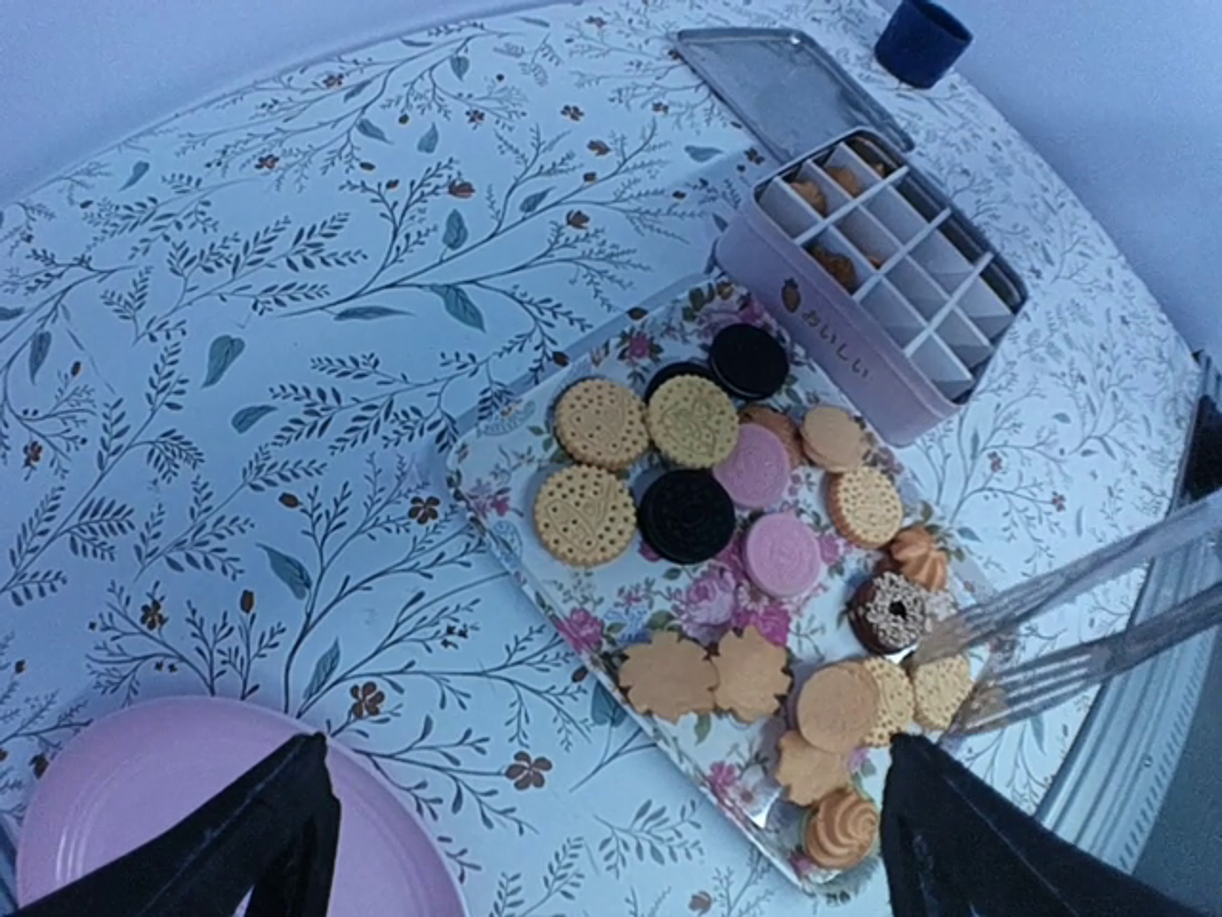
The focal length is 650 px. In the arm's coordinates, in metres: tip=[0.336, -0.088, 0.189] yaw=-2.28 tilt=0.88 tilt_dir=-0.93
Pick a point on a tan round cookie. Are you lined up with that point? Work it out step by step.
Tan round cookie: pixel (583, 505)
Spot straight below the gripper: (494, 737)
Error right in the picture ~ 0.034 m
Error up in the picture ~ 0.104 m
Picture right, in the arm's axes = (cos(yaw), sin(yaw)) = (cos(-2.28), sin(-2.28)) = (-0.651, -0.759)
Picture up, in the arm's axes = (-sin(yaw), cos(yaw)) = (0.759, -0.651)
Move = error right * picture right + error up * picture up = 0.034 * (-0.651, -0.759) + 0.104 * (0.759, -0.651) = (0.057, -0.094) m
Goal = tip + move = (0.336, -0.088) + (0.057, -0.094) = (0.393, -0.182) m
Distance to move = sqrt(0.057**2 + (-0.094)**2) = 0.110 m
Lined up (within 0.02 m)? 0.110 >= 0.02, so no
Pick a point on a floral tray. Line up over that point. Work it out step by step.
Floral tray: pixel (608, 606)
Spot straight below the gripper: (494, 737)
Error right in the picture ~ 0.049 m
Error up in the picture ~ 0.061 m
Picture right, in the arm's axes = (cos(yaw), sin(yaw)) = (cos(-2.28), sin(-2.28)) = (-0.651, -0.759)
Picture up, in the arm's axes = (-sin(yaw), cos(yaw)) = (0.759, -0.651)
Move = error right * picture right + error up * picture up = 0.049 * (-0.651, -0.759) + 0.061 * (0.759, -0.651) = (0.014, -0.077) m
Goal = tip + move = (0.336, -0.088) + (0.014, -0.077) = (0.350, -0.165) m
Distance to move = sqrt(0.014**2 + (-0.077)**2) = 0.078 m
Lined up to begin with (within 0.02 m)? 0.078 >= 0.02, so no
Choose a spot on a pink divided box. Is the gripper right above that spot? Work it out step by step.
Pink divided box: pixel (905, 339)
Spot straight below the gripper: (494, 737)
Error right in the picture ~ 0.220 m
Error up in the picture ~ 0.212 m
Picture right, in the arm's axes = (cos(yaw), sin(yaw)) = (cos(-2.28), sin(-2.28)) = (-0.651, -0.759)
Picture up, in the arm's axes = (-sin(yaw), cos(yaw)) = (0.759, -0.651)
Move = error right * picture right + error up * picture up = 0.220 * (-0.651, -0.759) + 0.212 * (0.759, -0.651) = (0.018, -0.305) m
Goal = tip + move = (0.336, -0.088) + (0.018, -0.305) = (0.354, -0.393) m
Distance to move = sqrt(0.018**2 + (-0.305)**2) = 0.306 m
Lined up (within 0.02 m)? 0.306 >= 0.02, so no
